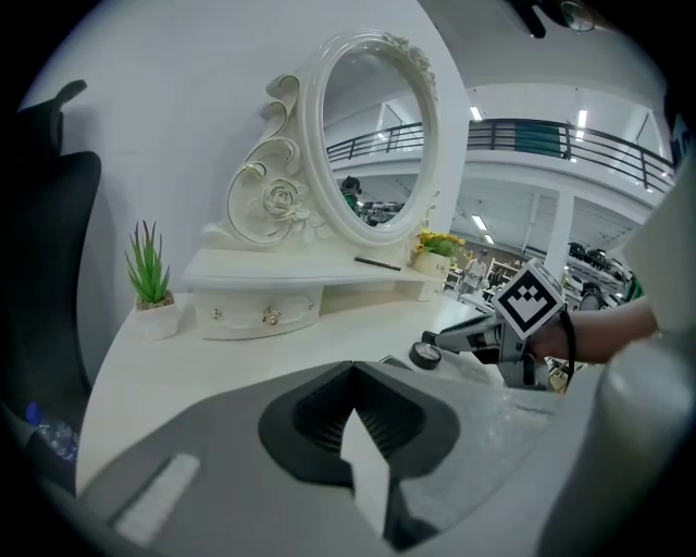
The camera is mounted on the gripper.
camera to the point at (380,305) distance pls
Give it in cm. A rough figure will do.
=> The estimated depth of the point at (380,305) from the camera is 42 centimetres.
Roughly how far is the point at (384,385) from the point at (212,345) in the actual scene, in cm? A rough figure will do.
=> The distance of the point at (384,385) from the point at (212,345) is about 20 centimetres.
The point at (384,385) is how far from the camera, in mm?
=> The point at (384,385) is at a depth of 74 millimetres.
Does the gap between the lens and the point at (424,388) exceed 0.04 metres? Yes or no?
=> Yes
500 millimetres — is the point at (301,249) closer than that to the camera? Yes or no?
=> Yes
